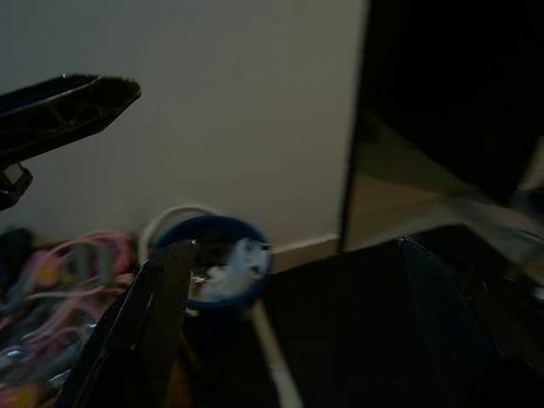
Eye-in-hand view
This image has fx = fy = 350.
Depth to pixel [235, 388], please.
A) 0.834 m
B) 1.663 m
A
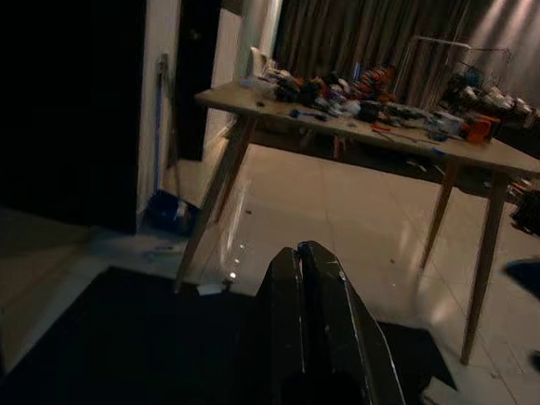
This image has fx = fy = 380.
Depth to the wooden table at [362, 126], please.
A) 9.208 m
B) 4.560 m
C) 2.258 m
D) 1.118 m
D
